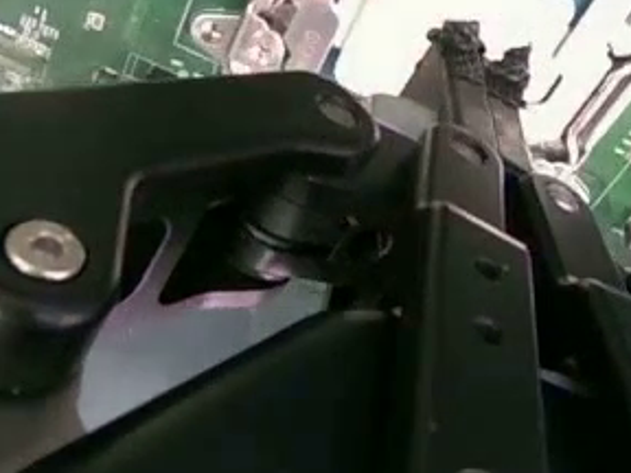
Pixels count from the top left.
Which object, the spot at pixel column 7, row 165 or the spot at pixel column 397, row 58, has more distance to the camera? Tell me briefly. The spot at pixel column 397, row 58 is further away.
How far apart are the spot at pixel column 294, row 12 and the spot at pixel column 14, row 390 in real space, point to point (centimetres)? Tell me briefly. It's about 12.7 cm.
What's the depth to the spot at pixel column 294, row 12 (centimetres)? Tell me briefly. It's about 18.4 cm away.
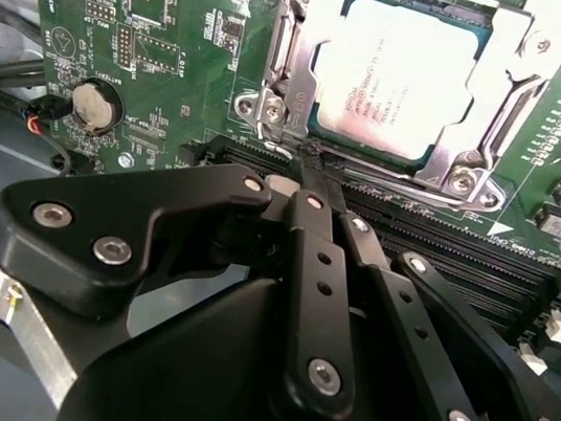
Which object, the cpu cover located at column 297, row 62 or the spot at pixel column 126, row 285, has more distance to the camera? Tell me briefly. The cpu cover located at column 297, row 62 is further away.
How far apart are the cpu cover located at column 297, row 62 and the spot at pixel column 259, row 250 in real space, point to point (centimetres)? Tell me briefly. It's about 6.5 cm.
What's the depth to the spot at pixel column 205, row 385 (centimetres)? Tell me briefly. It's about 6.2 cm away.
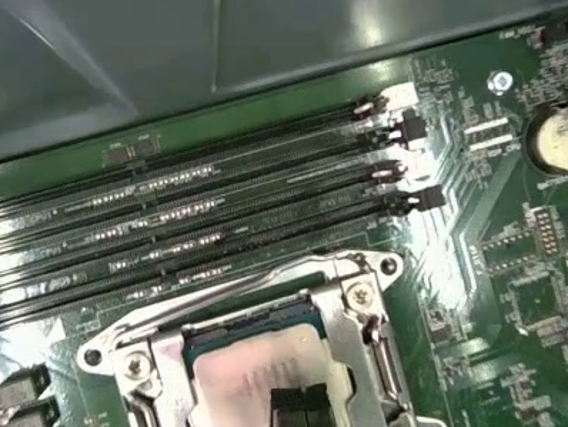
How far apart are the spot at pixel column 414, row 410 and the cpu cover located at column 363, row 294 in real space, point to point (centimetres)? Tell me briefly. It's about 4.3 cm.
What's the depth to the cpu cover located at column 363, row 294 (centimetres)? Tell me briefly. It's about 17.4 cm away.
